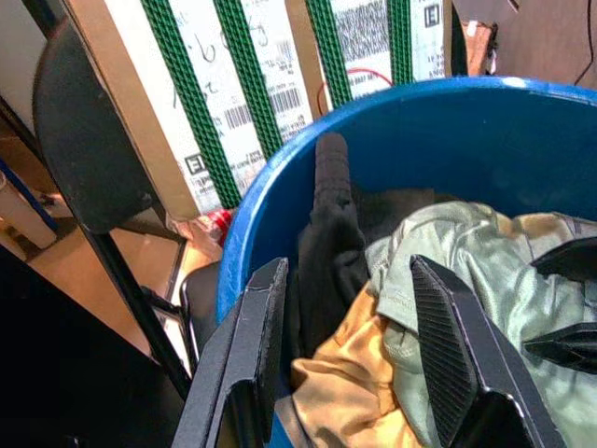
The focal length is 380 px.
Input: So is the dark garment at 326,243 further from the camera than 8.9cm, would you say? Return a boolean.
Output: true
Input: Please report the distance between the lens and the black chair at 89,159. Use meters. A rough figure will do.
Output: about 0.32m
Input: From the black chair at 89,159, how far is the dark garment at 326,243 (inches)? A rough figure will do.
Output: about 9in
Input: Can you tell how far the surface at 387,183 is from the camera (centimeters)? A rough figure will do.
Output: about 29cm
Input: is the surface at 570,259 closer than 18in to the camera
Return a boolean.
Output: true
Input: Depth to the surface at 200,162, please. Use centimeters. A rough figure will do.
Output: about 25cm
